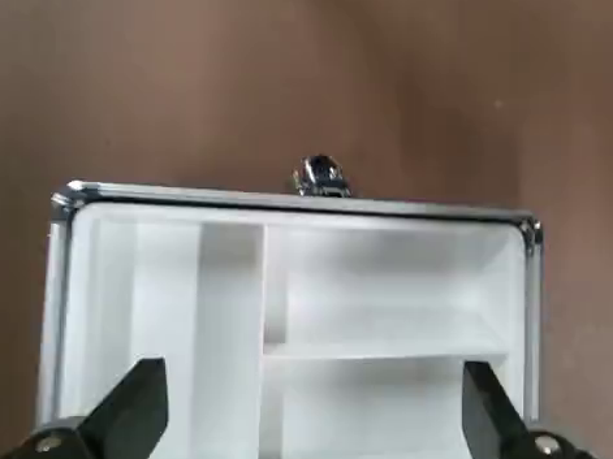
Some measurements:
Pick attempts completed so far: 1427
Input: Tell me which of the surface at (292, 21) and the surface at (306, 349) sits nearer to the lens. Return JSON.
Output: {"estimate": "surface at (306, 349)"}
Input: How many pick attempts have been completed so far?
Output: So far, 1427 pick attempts have been completed.
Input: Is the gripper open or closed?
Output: The gripper is open, with its two fingers spread wide apart.
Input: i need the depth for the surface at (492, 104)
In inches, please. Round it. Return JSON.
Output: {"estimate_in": 16}
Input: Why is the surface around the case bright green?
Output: The surface around the case is actually brown, not bright green.
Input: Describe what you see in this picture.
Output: A white compartmented tray or case with a silvery metal rim and a shiny metal latch rests on a plain brown surface, with two dark gripper fingers reaching in from the bottom corners.
